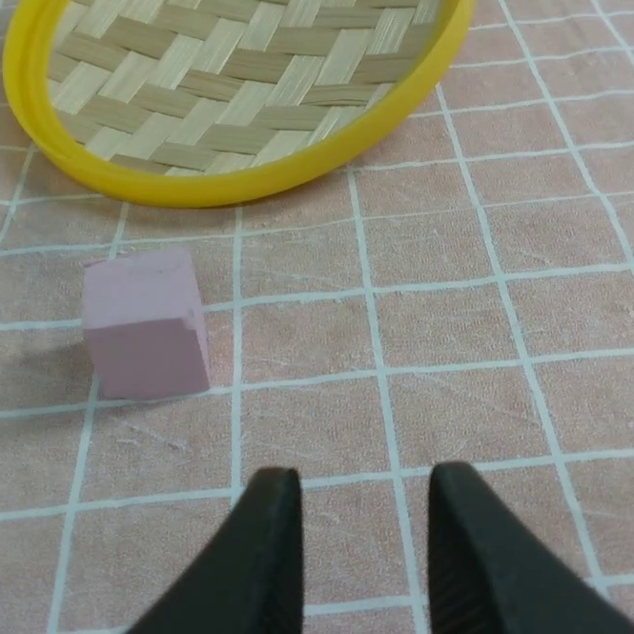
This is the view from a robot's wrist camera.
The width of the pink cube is 36 mm.
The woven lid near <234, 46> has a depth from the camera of 418 mm.
